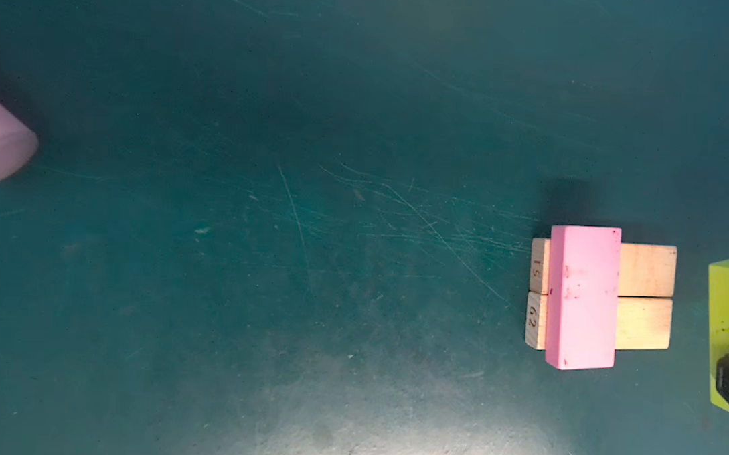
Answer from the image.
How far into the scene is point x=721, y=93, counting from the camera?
214 millimeters.
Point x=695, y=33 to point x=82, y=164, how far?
290 millimeters.
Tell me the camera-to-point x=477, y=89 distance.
207 millimeters.
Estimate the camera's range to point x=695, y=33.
212 millimeters.
